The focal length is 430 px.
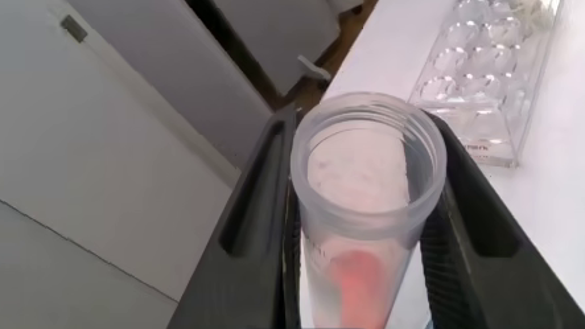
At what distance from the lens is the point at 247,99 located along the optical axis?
119.2 cm

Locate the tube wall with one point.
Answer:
(363,209)

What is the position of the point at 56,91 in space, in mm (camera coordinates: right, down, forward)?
(-427, -132, 784)

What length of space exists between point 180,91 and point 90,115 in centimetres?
32.3

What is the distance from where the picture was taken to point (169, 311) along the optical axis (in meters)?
1.236

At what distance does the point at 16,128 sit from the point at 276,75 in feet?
3.391

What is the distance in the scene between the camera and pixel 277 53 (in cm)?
168.0

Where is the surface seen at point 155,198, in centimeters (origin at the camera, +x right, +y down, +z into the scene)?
(-31.0, 7.7, 99.2)

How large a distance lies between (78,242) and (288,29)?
3.553 feet

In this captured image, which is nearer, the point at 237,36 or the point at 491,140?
the point at 491,140

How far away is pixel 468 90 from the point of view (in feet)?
1.119

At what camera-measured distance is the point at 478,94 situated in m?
0.333

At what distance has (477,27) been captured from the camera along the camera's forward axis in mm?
392

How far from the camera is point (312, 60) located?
1.800 meters

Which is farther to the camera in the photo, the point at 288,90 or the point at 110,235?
the point at 288,90

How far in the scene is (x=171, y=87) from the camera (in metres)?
1.103

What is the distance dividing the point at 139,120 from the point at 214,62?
0.320m
